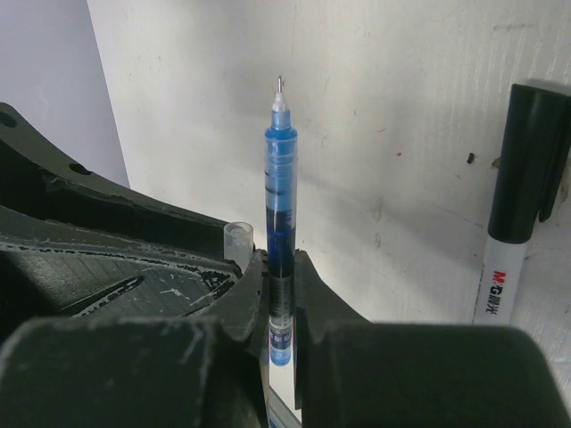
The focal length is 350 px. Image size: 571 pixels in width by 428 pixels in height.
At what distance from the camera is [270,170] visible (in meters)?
0.10

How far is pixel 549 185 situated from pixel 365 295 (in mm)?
98

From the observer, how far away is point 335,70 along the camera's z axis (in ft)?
0.47

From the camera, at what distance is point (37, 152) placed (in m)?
0.14

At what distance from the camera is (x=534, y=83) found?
89 millimetres

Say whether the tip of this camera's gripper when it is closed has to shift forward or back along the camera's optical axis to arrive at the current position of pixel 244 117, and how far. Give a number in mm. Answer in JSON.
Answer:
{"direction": "forward", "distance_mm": 67}

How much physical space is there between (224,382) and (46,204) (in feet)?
0.44

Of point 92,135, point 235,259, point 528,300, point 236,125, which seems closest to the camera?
point 528,300

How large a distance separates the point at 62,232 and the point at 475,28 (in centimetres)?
13.9

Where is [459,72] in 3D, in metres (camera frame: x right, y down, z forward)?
(0.052, -0.043, 0.104)

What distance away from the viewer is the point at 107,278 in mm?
117

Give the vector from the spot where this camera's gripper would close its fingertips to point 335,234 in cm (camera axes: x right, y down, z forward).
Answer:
(2.6, -0.8, 2.6)

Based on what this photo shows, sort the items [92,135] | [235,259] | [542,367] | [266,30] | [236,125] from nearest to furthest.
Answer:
[542,367], [235,259], [266,30], [236,125], [92,135]

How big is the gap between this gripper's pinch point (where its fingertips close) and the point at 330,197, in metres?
0.04

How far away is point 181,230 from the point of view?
0.459ft

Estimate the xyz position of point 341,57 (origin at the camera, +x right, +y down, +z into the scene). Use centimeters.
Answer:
(2.2, -6.4, 14.0)

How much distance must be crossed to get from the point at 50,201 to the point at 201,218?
2.33 inches

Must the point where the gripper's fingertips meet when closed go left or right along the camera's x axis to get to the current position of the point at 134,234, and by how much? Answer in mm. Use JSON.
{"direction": "left", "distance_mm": 61}

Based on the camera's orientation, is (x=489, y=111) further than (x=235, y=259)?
No

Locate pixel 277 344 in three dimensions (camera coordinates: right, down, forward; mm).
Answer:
(-4, 49, 131)

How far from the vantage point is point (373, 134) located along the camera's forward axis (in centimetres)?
13.7

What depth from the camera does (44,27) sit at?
540 mm

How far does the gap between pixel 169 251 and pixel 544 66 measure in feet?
0.40

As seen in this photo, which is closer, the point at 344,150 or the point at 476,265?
the point at 476,265

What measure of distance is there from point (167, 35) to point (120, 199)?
0.675 ft

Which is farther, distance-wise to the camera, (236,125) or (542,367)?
(236,125)

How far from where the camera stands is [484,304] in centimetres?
10.7
